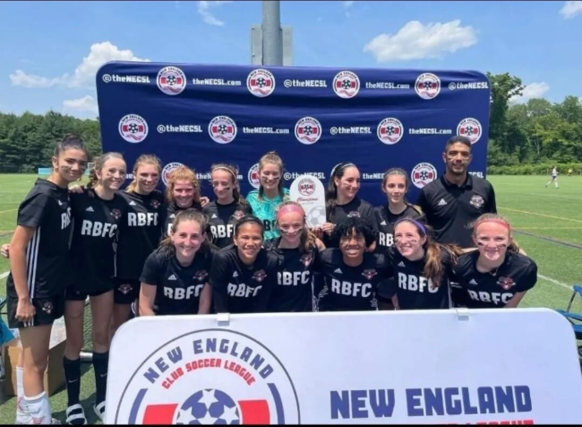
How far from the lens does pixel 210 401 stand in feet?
6.92

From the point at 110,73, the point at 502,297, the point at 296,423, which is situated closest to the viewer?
the point at 296,423

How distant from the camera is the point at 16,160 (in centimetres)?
6303

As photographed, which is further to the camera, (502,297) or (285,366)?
(502,297)

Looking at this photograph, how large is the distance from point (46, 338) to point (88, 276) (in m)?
0.47

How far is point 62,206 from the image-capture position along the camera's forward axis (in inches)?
118

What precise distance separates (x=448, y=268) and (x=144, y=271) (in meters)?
2.00

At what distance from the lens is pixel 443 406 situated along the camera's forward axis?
216 cm

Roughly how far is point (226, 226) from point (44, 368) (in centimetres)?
156

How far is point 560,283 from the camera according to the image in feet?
22.3

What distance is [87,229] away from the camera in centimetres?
320

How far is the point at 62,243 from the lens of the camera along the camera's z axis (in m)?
3.00

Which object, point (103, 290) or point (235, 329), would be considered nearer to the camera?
point (235, 329)

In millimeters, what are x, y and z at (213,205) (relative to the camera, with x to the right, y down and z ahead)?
(-632, -63, 3727)

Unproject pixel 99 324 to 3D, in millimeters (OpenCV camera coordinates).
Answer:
(-1409, 814, 3379)

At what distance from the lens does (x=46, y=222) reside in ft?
9.49

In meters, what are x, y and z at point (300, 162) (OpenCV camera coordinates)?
(0.11, -0.55, 4.95)

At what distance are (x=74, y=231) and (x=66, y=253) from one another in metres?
0.20

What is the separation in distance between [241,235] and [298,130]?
2.22 meters

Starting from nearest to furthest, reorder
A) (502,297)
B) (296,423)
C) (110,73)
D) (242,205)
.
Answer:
(296,423) → (502,297) → (242,205) → (110,73)

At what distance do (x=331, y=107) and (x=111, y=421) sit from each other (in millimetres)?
3716

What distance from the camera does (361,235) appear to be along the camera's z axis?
10.3ft

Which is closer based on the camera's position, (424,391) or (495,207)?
(424,391)
